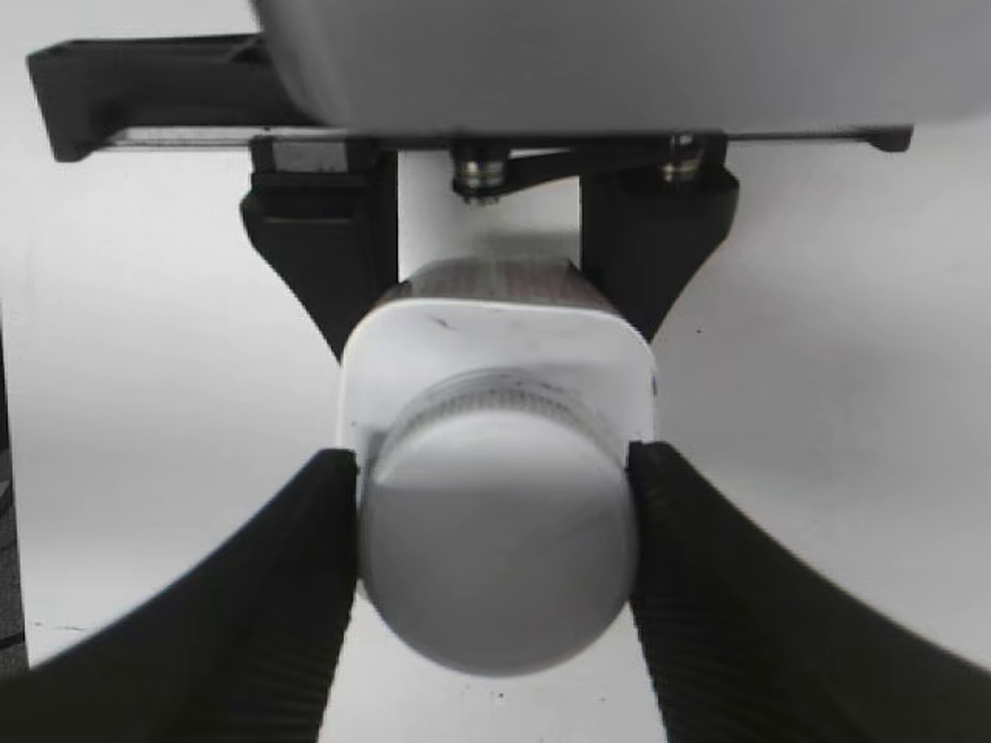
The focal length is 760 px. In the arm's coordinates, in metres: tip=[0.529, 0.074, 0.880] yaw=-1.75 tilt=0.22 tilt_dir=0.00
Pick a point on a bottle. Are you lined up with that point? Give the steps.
Bottle: at (496, 345)
Spot straight below the gripper: (491, 502)
Gap right in the image ≈ 0.001 m
Gap up in the image ≈ 0.024 m
Image right, in the arm's axes = (cos(yaw), sin(yaw)) = (cos(-1.75), sin(-1.75)) = (-0.178, -0.984)
Image up, in the arm's axes = (-sin(yaw), cos(yaw)) = (0.984, -0.178)
Move = gap right * image right + gap up * image up = 0.001 * (-0.178, -0.984) + 0.024 * (0.984, -0.178) = (0.023, -0.005) m
Goal = tip + move = (0.529, 0.074) + (0.023, -0.005) = (0.552, 0.069) m
Distance to move = sqrt(0.023^2 + (-0.005)^2) = 0.024 m
Lined up (within 0.02 m)? 0.024 >= 0.02, so no
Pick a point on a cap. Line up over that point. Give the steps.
Cap: at (496, 528)
Spot straight below the gripper: (491, 502)
Gap right in the image ≈ 0.001 m
Gap up in the image ≈ 0.004 m
Image right, in the arm's axes = (cos(yaw), sin(yaw)) = (cos(-1.75), sin(-1.75)) = (-0.178, -0.984)
Image up, in the arm's axes = (-sin(yaw), cos(yaw)) = (0.984, -0.178)
Move = gap right * image right + gap up * image up = 0.001 * (-0.178, -0.984) + 0.004 * (0.984, -0.178) = (0.004, -0.002) m
Goal = tip + move = (0.529, 0.074) + (0.004, -0.002) = (0.533, 0.072) m
Distance to move = sqrt(0.004^2 + (-0.002)^2) = 0.004 m
Lined up before the move (within 0.02 m)? 0.004 < 0.02, so yes
